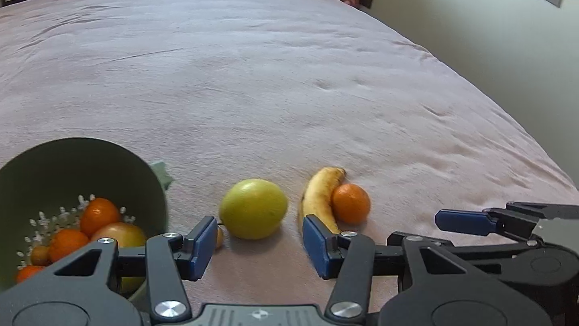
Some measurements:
If the yellow-green round fruit at pixel 253,209 and the orange at pixel 351,204 were swept rightward together in the camera's view, which of the yellow-green round fruit at pixel 253,209 or the orange at pixel 351,204 would be at the back, liable to be bumped from behind?

the yellow-green round fruit

Is the green colander farther from the right or left edge of the photo?

right

Which half, top or bottom, does the green colander occupy after the frame is given a three-quarter turn clockwise?

bottom

After turning this image a quarter turn counterclockwise, is the yellow-green round fruit at pixel 253,209 below or above the orange at pixel 351,204?

below

